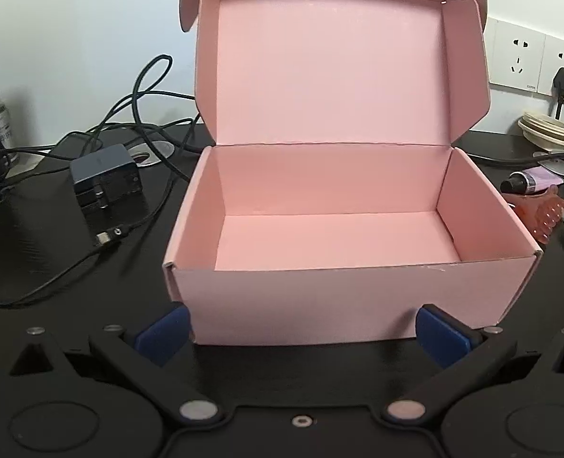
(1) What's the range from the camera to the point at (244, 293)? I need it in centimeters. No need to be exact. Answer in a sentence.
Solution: In camera coordinates, the point at (244, 293) has a depth of 15 centimeters.
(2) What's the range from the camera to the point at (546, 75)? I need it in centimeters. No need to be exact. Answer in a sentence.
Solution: In camera coordinates, the point at (546, 75) has a depth of 36 centimeters.
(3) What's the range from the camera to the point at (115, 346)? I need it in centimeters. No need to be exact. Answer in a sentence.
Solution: In camera coordinates, the point at (115, 346) has a depth of 8 centimeters.
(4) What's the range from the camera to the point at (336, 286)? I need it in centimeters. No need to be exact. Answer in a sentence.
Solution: In camera coordinates, the point at (336, 286) has a depth of 14 centimeters.
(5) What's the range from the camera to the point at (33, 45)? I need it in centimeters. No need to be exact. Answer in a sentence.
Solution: In camera coordinates, the point at (33, 45) has a depth of 37 centimeters.
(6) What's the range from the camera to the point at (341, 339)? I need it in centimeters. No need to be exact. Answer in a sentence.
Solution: In camera coordinates, the point at (341, 339) has a depth of 17 centimeters.
